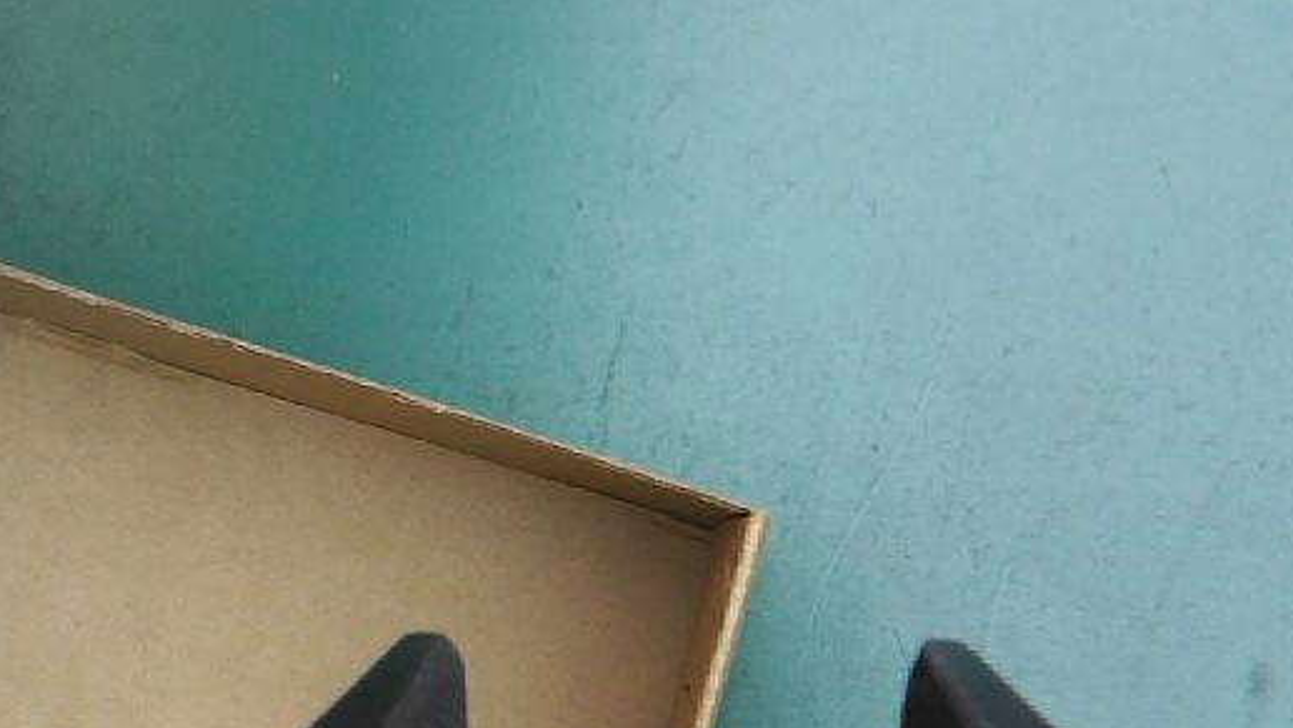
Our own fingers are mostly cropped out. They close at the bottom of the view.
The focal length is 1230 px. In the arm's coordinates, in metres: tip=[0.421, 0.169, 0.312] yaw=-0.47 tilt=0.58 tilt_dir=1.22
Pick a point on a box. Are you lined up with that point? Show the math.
Box: pixel (171, 506)
Going straight down, the gripper lands at: (724, 694)
Error right in the image ≈ -0.160 m
Error up in the image ≈ 0.050 m
Image right, in the arm's axes = (cos(yaw), sin(yaw)) = (cos(-0.47), sin(-0.47)) = (0.892, -0.453)
Image up, in the arm's axes = (-sin(yaw), cos(yaw)) = (0.453, 0.892)
Move = error right × image right + error up × image up = -0.160 × (0.892, -0.453) + 0.050 × (0.453, 0.892) = (-0.120, 0.117) m
New position = tip + move = (0.421, 0.169) + (-0.120, 0.117) = (0.301, 0.286) m
Distance to move = √((-0.120)² + 0.117²) = 0.168 m
Lined up (within 0.02 m)? 0.168 ≥ 0.02, so no
